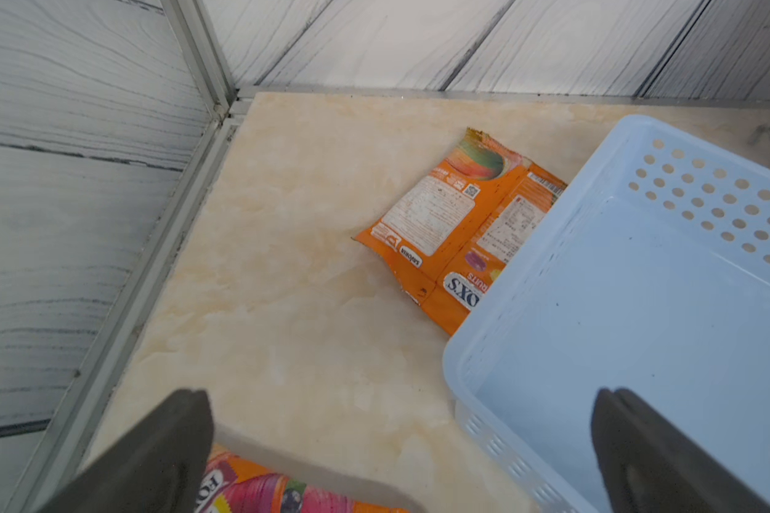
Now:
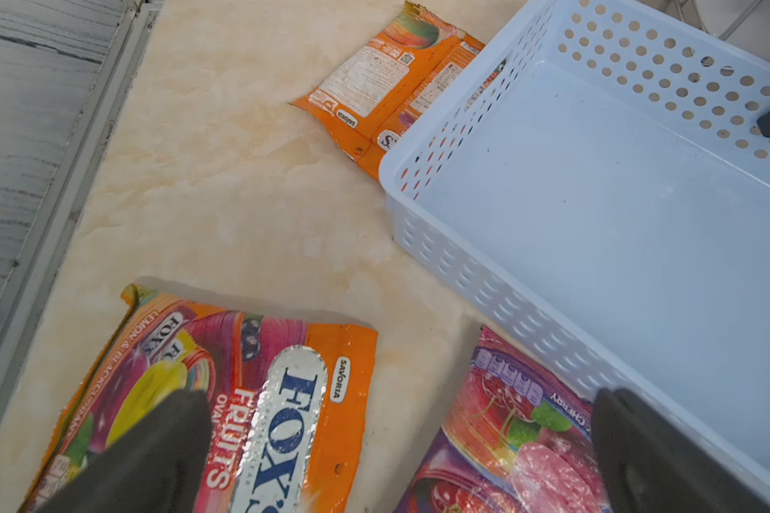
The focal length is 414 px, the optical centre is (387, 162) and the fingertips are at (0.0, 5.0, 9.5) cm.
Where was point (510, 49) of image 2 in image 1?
[584, 198]
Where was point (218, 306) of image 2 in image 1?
[260, 465]
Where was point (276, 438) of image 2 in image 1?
out of view
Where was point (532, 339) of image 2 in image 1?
out of view
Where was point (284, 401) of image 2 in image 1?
out of view
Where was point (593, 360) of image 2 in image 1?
out of view
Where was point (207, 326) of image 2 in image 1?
[246, 495]
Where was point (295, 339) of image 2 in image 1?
out of view
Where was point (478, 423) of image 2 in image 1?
out of view
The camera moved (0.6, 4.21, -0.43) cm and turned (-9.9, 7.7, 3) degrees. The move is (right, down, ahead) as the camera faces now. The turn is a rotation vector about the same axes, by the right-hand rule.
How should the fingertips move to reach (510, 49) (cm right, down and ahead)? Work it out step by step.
In image 1: (584, 198)
Lens distortion: small, but non-square pixels can throw off triangulation
Estimated depth ≈ 30.8 cm
Right of the camera ≈ 9.2 cm
Down from the camera ≈ -7.9 cm
Offset = (right, down, depth) − fingertips = (9.2, -7.9, 30.8) − (0.0, 5.0, 9.5) = (9.2, -12.9, 21.3) cm
Would the fingertips close on that exact spot? no
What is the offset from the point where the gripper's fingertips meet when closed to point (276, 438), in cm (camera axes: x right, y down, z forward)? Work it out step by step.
In image 1: out of view, so can't triangulate
Estimated depth ≈ 22.4 cm
Right of the camera ≈ -6.0 cm
Down from the camera ≈ 14.0 cm
Offset = (right, down, depth) − fingertips = (-6.0, 14.0, 22.4) − (0.0, 5.0, 9.5) = (-6.0, 9.0, 12.9) cm
Would the fingertips close on that exact spot? no
